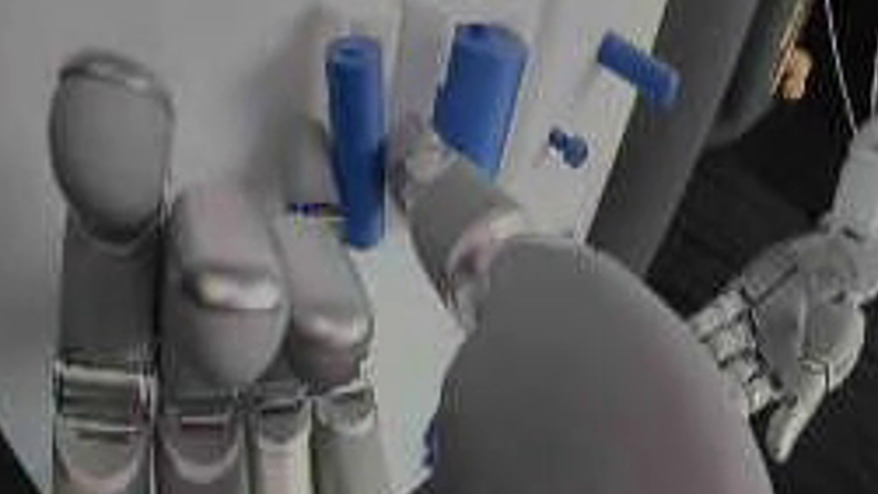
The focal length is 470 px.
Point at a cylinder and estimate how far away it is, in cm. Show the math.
Position in the image: (477, 89)
Opposite edges: (438, 87), (516, 106)
Apparent size = sqrt((516 - 438)^2 + (106 - 87)^2) = 80 px
Physical size: about 2.5 cm
Distance = focal length * physical size / apparent size = 470 * 2.5 / 80 = 14.7 cm
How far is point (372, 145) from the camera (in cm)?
13.3
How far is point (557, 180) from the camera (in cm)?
27.8
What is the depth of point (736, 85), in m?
1.07
